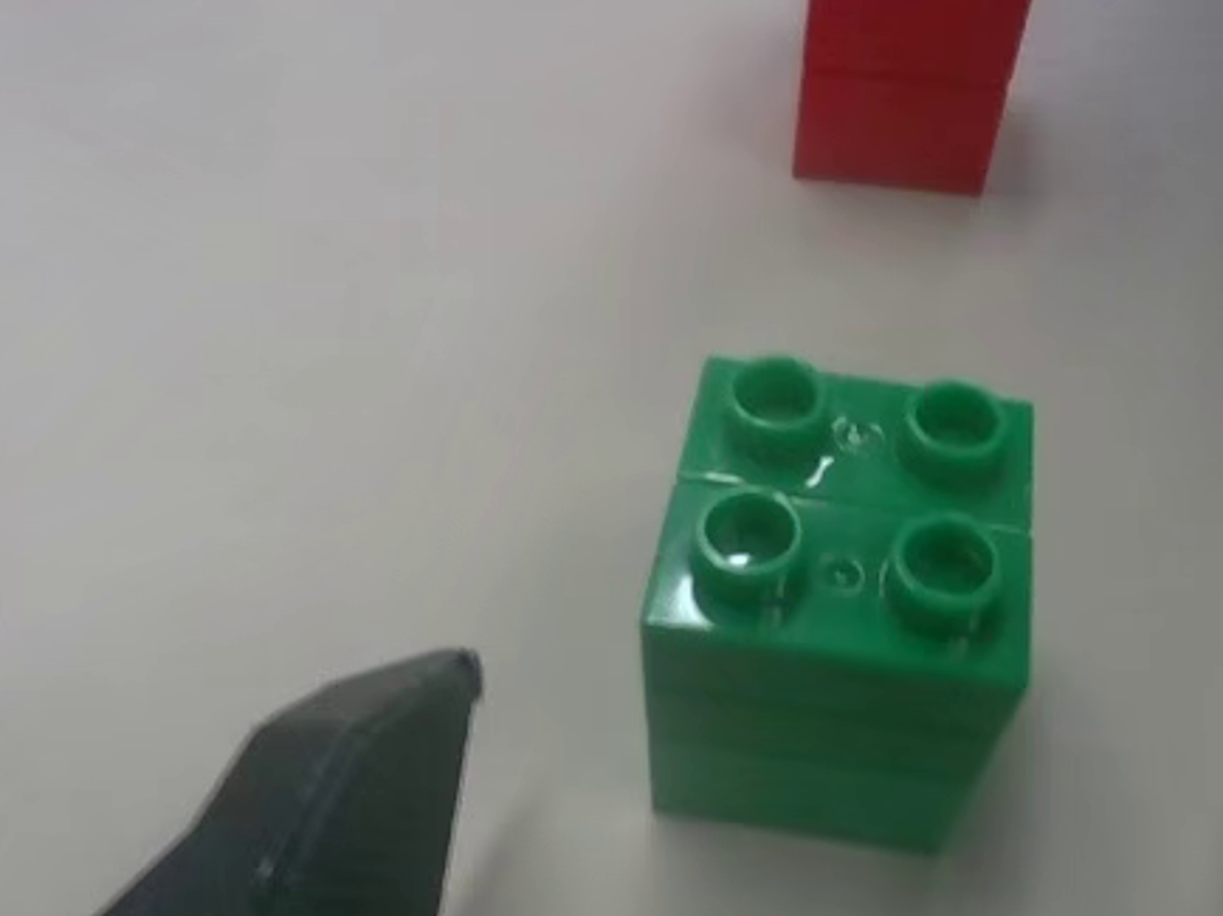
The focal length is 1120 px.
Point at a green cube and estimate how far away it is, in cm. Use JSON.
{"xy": [843, 601], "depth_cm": 9.0}
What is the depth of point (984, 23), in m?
0.15
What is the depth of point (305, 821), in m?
0.07
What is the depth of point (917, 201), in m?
0.17
